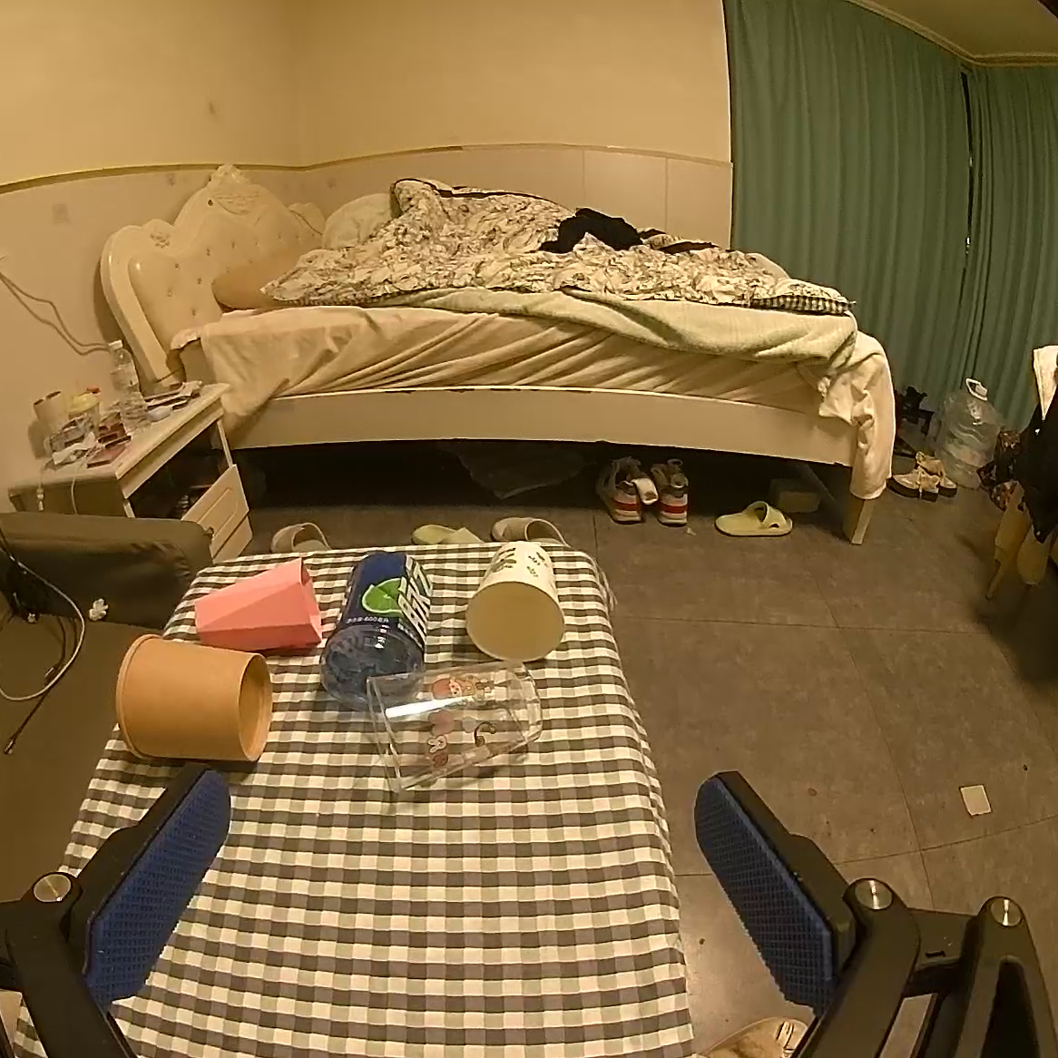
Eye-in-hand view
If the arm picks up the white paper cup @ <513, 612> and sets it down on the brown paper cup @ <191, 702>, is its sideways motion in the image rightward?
No.
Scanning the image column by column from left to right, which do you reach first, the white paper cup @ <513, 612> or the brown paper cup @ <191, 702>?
The brown paper cup.
